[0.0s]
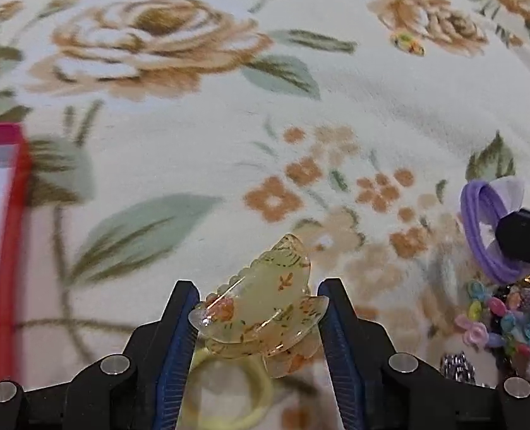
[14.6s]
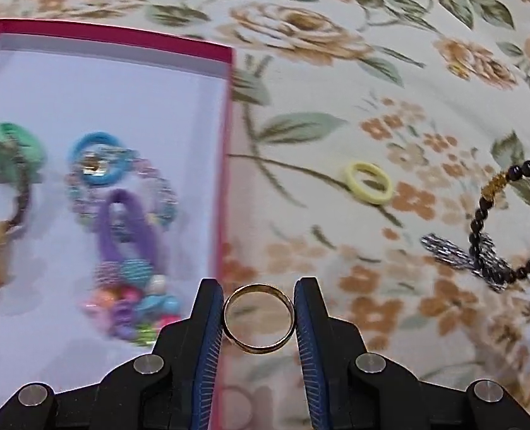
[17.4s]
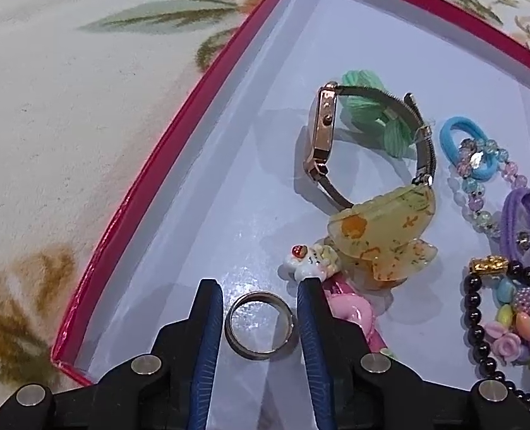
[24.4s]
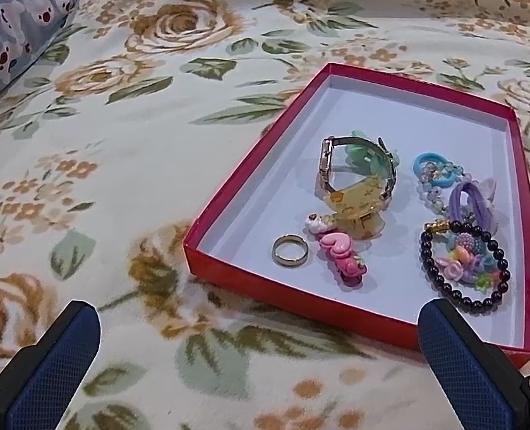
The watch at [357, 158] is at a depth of 32 cm.
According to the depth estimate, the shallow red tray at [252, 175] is 30 cm from the camera.
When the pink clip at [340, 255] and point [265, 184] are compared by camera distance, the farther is point [265, 184].
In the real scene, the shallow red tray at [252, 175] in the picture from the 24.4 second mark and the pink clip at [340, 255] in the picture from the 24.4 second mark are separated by 10 cm, point to point.
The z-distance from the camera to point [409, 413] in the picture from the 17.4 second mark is 7 cm.
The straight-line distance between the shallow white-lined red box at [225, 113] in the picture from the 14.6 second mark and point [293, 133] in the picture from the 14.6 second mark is 6 cm.
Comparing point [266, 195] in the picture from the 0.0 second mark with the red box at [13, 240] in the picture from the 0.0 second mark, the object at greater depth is point [266, 195] in the picture from the 0.0 second mark.
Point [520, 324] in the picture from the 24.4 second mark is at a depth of 19 cm.
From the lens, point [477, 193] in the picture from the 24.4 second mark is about 26 cm away.
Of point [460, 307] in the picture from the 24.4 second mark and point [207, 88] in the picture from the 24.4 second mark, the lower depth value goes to point [460, 307] in the picture from the 24.4 second mark.
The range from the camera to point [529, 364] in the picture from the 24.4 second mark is 17 cm.
